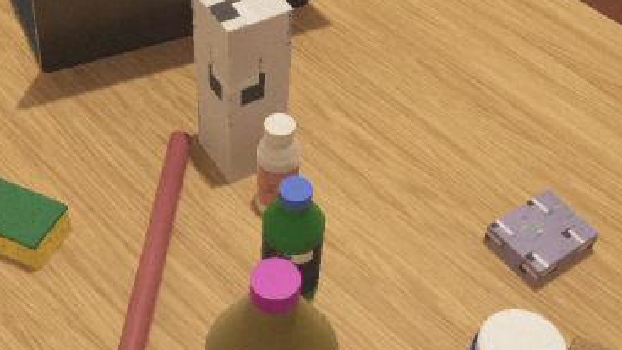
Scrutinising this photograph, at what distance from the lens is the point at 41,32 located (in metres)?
1.026

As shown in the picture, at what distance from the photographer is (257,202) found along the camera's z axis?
97.9 cm

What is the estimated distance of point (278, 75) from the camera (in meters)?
0.930

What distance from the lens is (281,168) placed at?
36.25 inches

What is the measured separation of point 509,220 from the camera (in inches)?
37.56

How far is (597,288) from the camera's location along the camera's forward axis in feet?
3.081

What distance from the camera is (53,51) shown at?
3.510 feet

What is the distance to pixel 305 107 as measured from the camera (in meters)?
1.092
